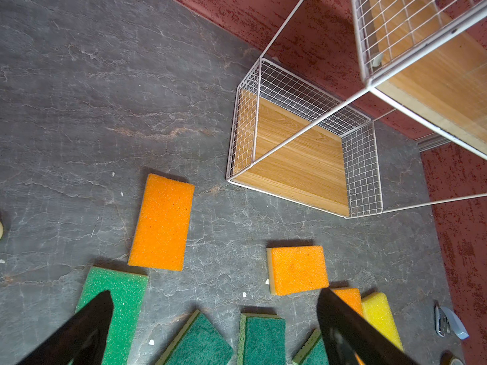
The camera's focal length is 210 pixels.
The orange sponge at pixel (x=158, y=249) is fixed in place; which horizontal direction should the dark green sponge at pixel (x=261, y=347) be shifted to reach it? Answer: left
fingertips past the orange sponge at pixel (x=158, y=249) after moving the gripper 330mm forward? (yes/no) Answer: yes
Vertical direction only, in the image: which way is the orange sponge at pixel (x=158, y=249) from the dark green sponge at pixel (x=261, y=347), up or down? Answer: up
